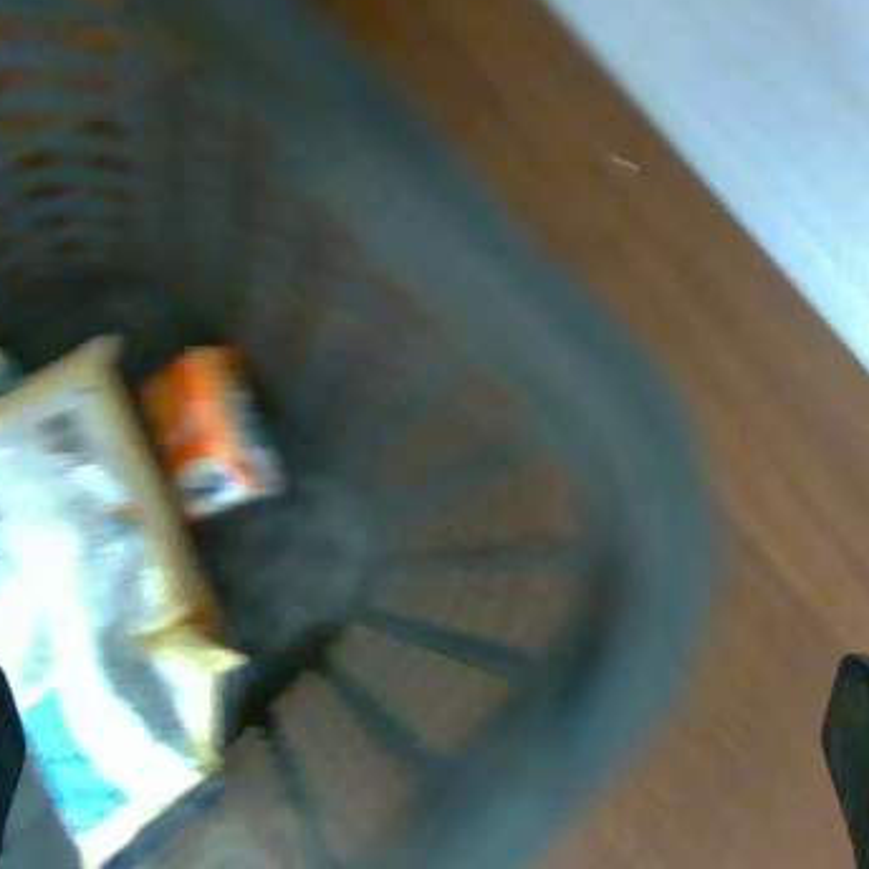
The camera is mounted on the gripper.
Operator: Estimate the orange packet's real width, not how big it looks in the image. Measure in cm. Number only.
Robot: 4.5
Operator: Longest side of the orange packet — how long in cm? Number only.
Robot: 7.2
